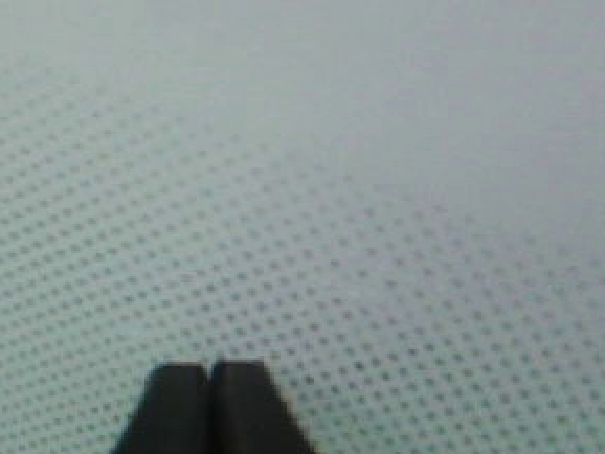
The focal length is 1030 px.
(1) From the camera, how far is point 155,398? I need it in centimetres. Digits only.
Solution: 10.6
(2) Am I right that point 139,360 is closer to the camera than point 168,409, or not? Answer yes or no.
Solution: No.
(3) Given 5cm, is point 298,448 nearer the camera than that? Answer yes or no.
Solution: No.
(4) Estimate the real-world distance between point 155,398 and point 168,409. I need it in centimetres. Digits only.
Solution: 0.3
